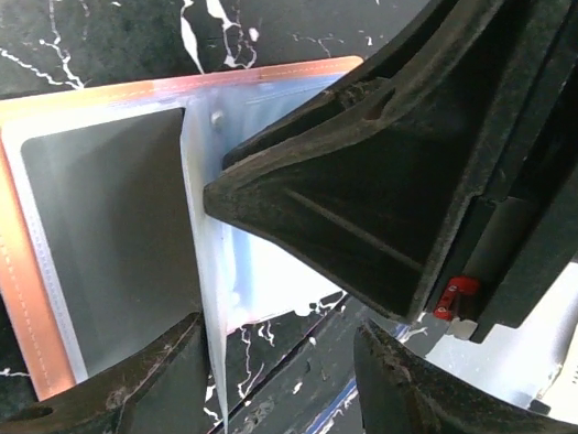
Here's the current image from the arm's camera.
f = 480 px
Question: If the image were rotated by 180 degrees, would the upright page at column 207, row 270 lie to the left or right of the grey card at column 115, row 225?
Answer: Left.

Question: Which direction, left or right, must x grow across the image so that the upright page at column 207, row 270 gets a larger x than the grey card at column 115, row 225?
Answer: Right.

